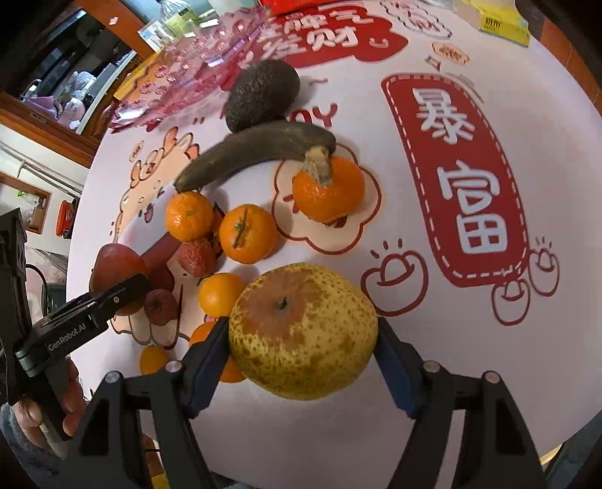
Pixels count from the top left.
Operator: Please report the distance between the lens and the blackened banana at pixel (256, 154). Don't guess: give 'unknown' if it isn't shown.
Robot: Close to 6.1 inches.
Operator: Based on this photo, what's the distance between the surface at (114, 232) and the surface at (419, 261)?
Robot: Around 14.0 inches, point to point.
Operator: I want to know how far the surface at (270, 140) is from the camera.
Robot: The surface at (270, 140) sits about 5.8 inches away.
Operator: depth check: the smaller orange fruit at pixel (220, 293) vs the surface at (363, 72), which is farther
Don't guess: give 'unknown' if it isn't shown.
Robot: The surface at (363, 72) is farther.
